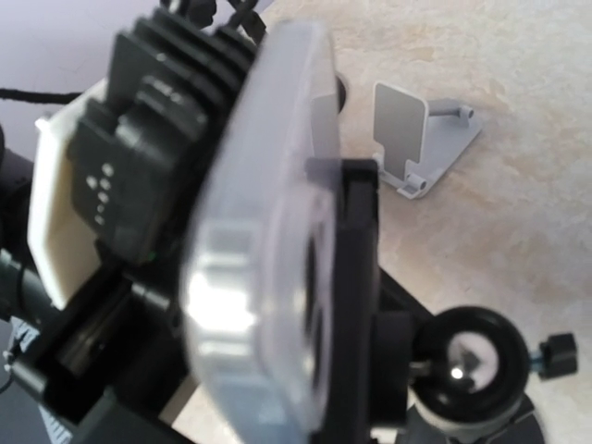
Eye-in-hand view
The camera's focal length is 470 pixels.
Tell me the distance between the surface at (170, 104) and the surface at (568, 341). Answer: roughly 9.6cm
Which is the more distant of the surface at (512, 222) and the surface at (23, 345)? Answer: the surface at (23, 345)
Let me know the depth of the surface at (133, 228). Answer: roughly 9.0cm
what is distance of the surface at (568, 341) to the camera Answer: roughly 9.5cm
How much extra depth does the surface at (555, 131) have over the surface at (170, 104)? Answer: roughly 34.9cm
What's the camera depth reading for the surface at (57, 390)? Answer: roughly 12.0cm
